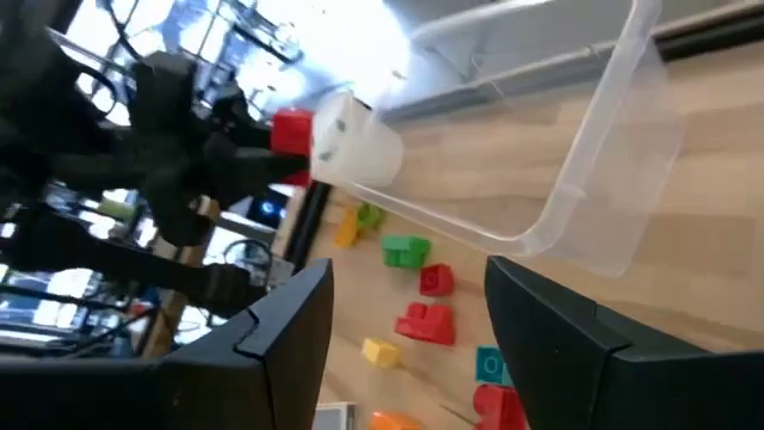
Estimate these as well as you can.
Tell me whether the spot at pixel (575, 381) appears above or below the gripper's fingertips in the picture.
Below.
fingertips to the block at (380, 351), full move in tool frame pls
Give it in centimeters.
Left: 1.0 centimeters, down: 26.0 centimeters and forward: 27.9 centimeters.
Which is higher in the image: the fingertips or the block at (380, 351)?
The fingertips.
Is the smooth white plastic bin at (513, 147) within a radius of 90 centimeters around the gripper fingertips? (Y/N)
Y.
